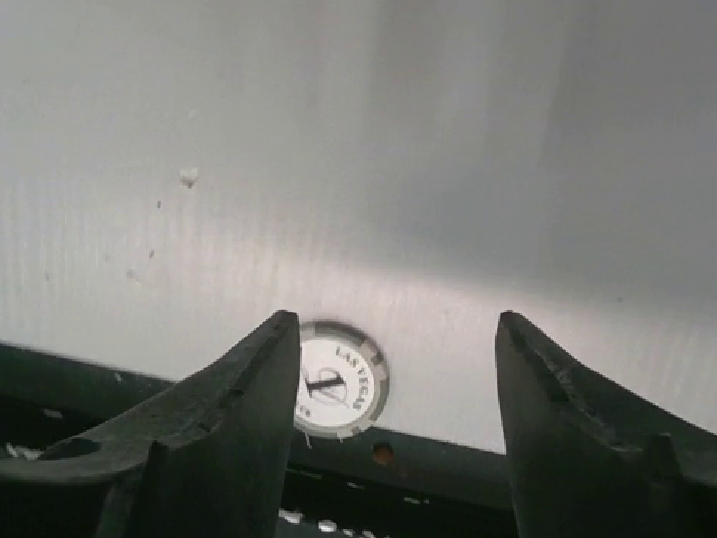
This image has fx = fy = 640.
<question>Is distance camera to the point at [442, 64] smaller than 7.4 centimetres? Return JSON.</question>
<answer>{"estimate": false}</answer>
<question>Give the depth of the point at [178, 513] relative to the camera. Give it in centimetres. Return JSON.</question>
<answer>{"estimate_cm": 7.4}</answer>
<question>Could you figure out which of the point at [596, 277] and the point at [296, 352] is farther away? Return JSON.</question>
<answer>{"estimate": "point at [596, 277]"}</answer>
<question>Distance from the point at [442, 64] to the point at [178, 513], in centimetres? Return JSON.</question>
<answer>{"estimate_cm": 13.5}</answer>
